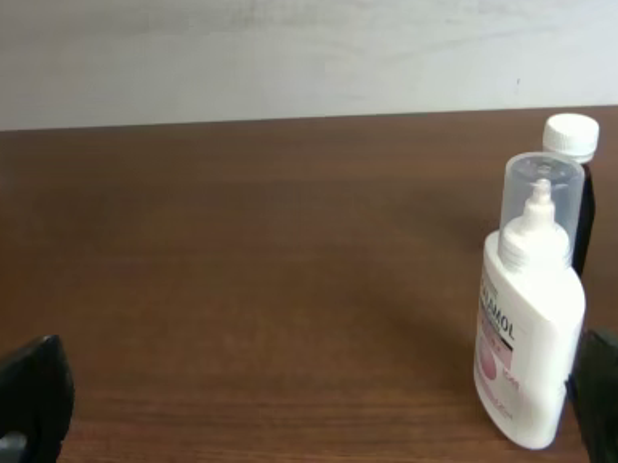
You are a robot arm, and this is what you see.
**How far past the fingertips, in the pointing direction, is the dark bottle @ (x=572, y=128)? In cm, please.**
21.5 cm or so.

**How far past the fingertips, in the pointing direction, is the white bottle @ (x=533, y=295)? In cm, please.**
10.1 cm or so.

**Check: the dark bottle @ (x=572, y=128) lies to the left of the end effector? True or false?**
false

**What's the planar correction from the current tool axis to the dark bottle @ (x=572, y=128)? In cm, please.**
It's 14.4 cm to the right and 3.7 cm down.

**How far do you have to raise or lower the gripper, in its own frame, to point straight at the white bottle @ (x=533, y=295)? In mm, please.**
Go 67 mm down.

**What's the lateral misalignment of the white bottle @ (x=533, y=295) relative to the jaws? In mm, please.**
Should be 87 mm to the right.

